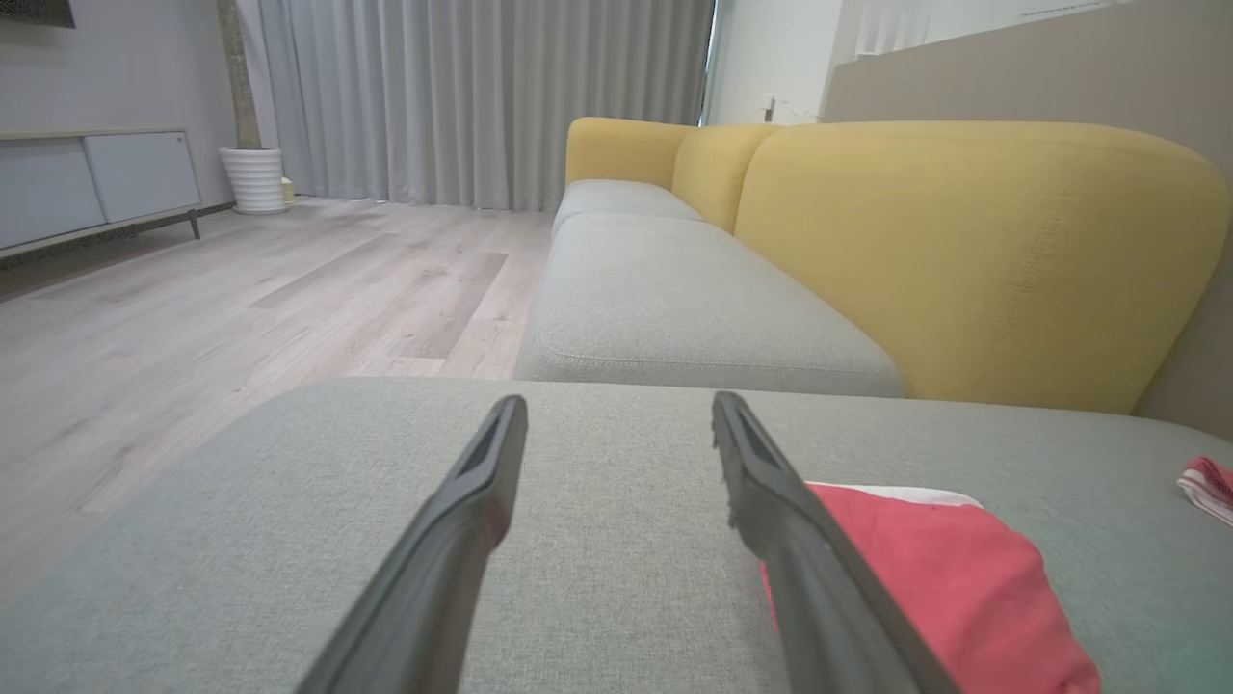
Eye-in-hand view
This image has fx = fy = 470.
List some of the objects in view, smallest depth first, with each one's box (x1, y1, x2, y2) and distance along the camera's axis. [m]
- red cloth: [810, 485, 1100, 694]; 0.210 m
- yellow and gray sofa: [515, 118, 1229, 413]; 0.547 m
- white plant pot: [220, 147, 287, 214]; 2.699 m
- gray curtain: [261, 0, 714, 210]; 3.283 m

